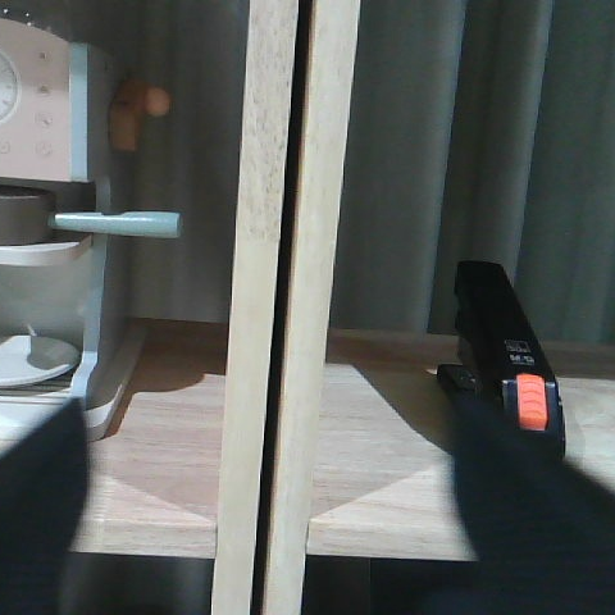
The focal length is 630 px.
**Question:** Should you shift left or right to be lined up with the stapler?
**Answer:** right

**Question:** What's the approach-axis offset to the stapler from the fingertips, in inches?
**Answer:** 9.0

